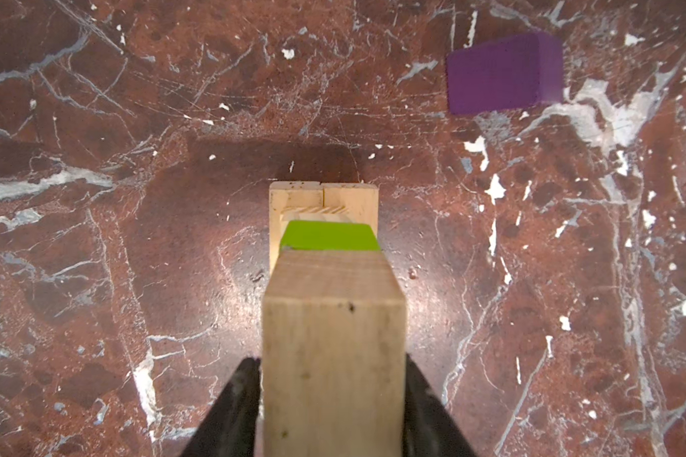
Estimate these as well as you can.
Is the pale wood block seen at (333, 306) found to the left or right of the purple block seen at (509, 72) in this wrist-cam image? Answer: Left.
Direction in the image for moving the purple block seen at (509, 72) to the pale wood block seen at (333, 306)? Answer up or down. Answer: Down.
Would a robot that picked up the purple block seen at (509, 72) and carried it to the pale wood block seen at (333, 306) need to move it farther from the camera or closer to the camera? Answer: Closer.
